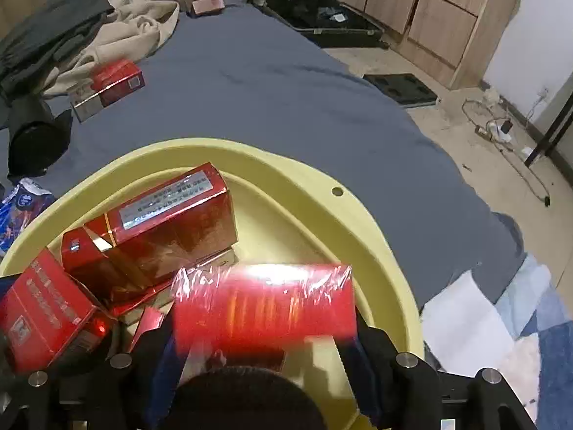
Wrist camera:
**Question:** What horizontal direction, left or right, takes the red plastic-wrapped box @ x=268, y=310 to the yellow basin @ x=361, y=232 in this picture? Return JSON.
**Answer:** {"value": "right"}

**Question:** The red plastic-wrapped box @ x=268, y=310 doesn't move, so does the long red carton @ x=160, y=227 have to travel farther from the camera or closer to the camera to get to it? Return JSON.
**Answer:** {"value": "closer"}

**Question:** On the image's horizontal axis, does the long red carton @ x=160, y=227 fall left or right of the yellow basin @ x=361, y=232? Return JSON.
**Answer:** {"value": "left"}

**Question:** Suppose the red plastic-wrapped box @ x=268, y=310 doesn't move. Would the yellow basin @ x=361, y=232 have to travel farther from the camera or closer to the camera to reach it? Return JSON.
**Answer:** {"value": "closer"}

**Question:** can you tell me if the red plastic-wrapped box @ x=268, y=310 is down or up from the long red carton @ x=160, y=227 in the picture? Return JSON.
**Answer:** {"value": "down"}

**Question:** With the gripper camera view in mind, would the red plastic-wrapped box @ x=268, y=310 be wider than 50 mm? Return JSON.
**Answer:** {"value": false}

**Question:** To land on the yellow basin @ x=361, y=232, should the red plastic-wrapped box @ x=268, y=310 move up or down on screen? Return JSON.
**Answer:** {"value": "up"}

